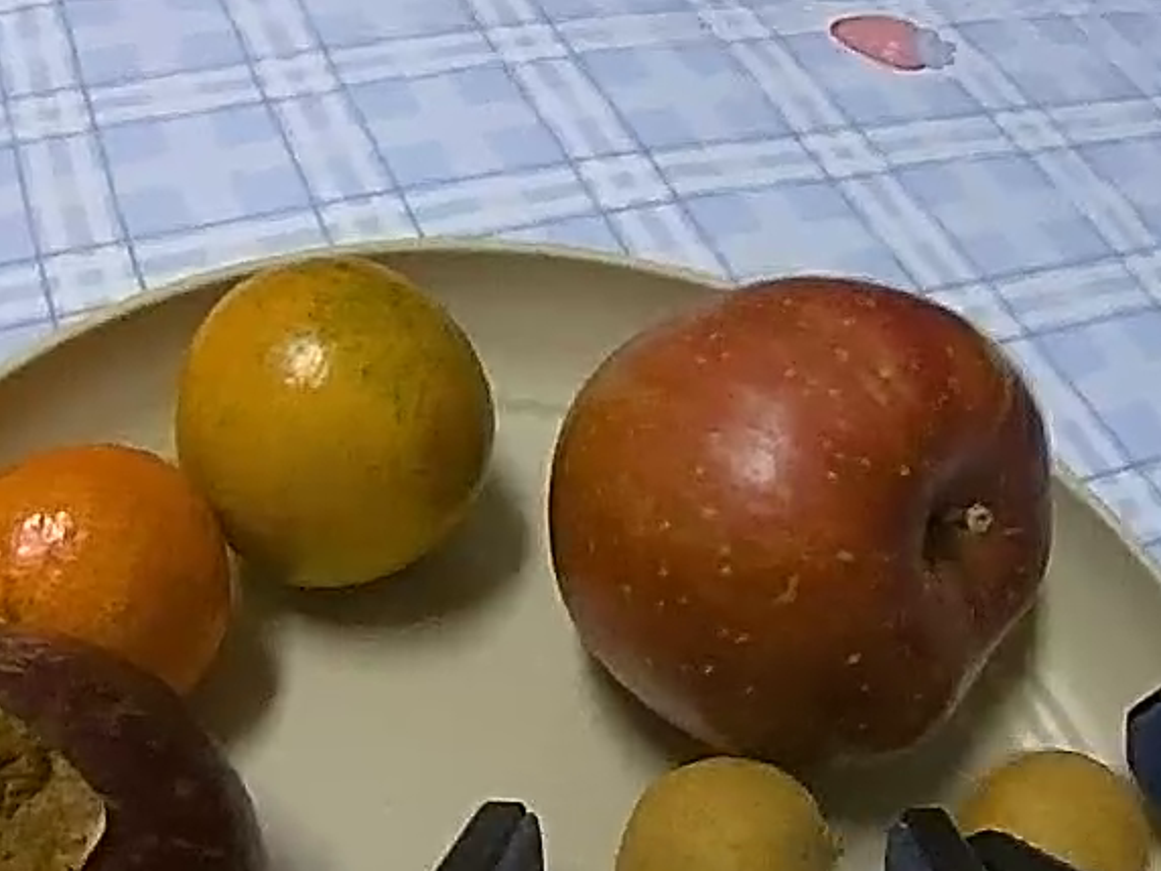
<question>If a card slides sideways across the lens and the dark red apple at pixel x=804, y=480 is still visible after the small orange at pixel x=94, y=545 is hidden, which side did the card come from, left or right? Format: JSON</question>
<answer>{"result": "left"}</answer>
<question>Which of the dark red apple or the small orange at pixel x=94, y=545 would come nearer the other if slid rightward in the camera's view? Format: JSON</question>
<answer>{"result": "the small orange"}</answer>
